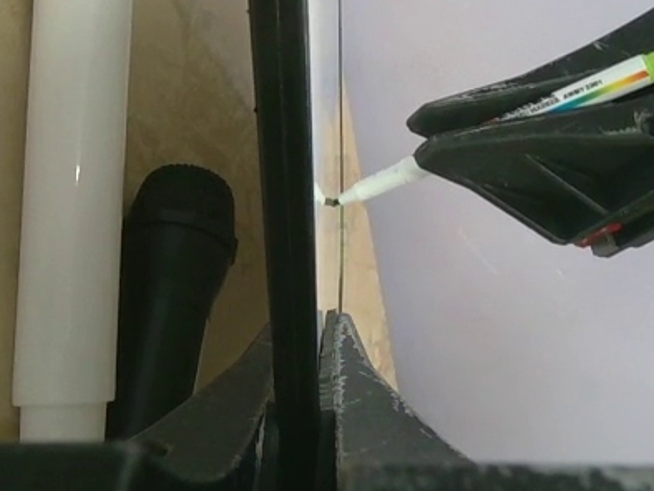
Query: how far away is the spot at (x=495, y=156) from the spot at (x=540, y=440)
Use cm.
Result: About 49.3 centimetres apart.
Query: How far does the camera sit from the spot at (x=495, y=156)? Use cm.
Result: I'd estimate 23.2 centimetres.
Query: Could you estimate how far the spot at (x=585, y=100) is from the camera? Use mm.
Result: I'd estimate 227 millimetres.
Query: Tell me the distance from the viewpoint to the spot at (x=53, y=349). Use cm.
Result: The depth is 20.7 centimetres.
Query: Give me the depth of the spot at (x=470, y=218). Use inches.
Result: Its depth is about 25.8 inches.
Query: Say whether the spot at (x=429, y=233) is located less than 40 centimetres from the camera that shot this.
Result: No
